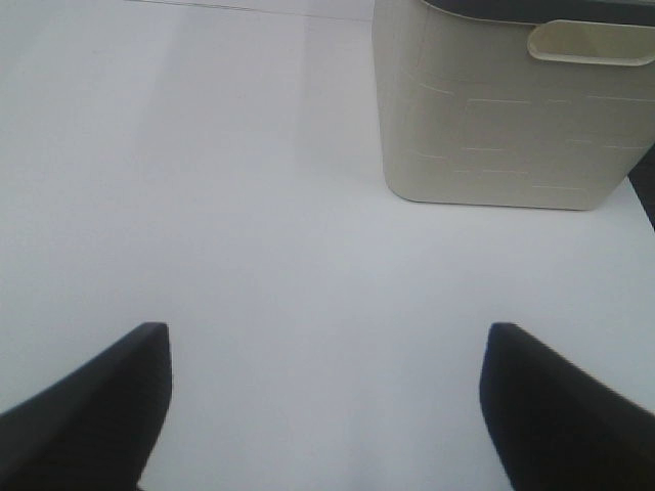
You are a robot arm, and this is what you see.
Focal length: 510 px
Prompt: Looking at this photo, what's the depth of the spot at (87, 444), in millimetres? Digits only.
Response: 81

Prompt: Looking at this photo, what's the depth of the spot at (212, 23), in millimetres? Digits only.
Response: 671

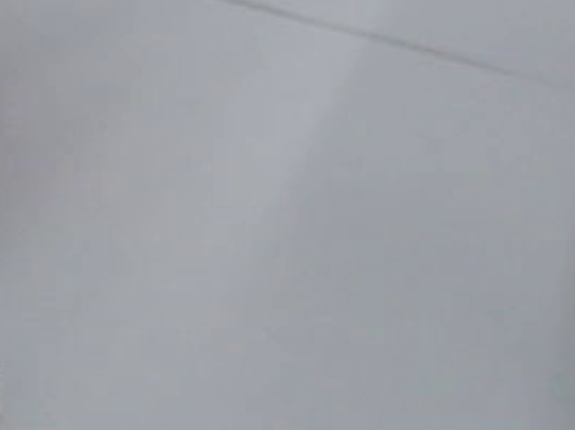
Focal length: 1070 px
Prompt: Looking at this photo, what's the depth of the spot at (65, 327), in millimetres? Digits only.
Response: 342

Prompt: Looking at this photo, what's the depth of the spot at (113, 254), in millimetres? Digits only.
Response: 366

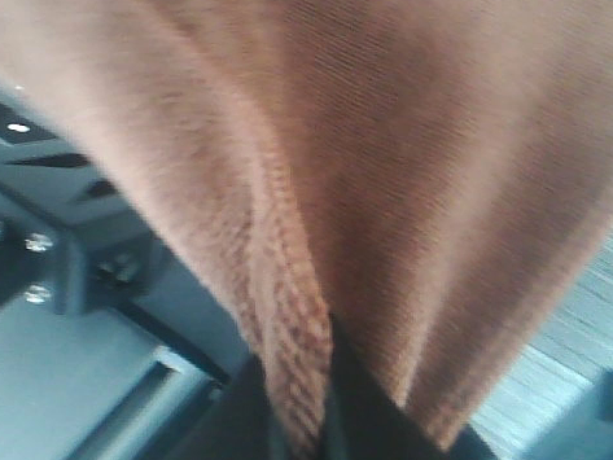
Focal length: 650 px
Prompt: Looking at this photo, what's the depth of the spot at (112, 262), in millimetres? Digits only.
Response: 369

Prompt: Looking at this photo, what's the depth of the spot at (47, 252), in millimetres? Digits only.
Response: 347

